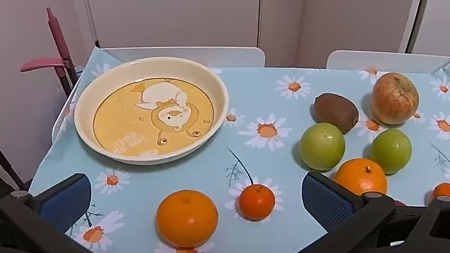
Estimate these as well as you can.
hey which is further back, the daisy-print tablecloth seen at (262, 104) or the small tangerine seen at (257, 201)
daisy-print tablecloth
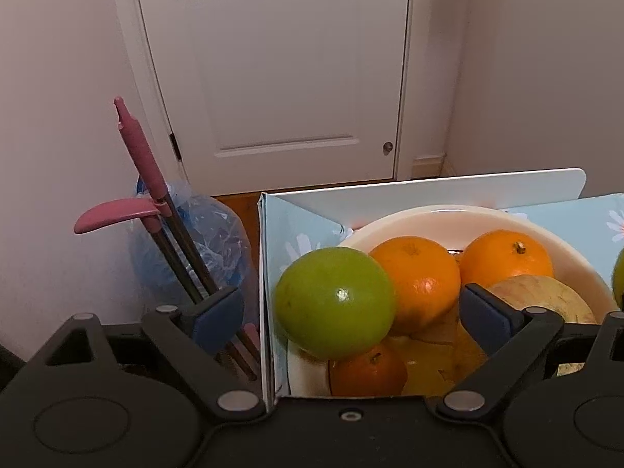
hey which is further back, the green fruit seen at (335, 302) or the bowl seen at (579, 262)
bowl
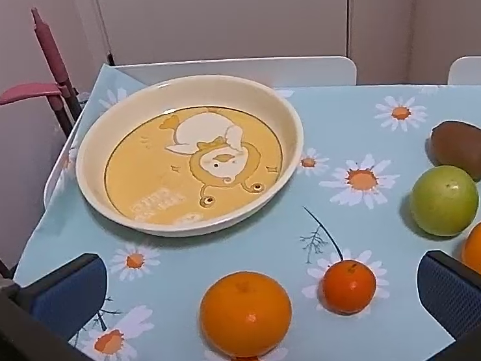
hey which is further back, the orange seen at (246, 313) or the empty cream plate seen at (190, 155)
empty cream plate
